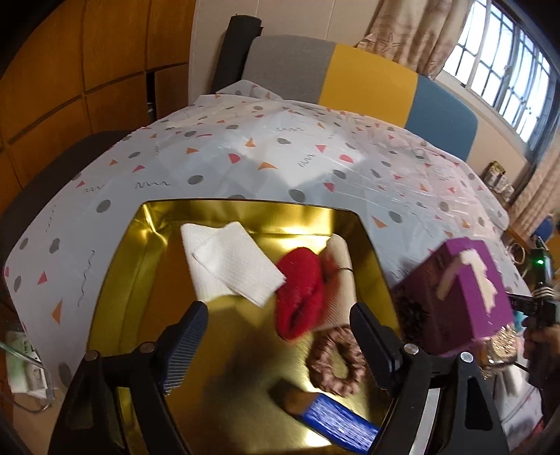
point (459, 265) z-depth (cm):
13
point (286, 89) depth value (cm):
74
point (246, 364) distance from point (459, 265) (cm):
21
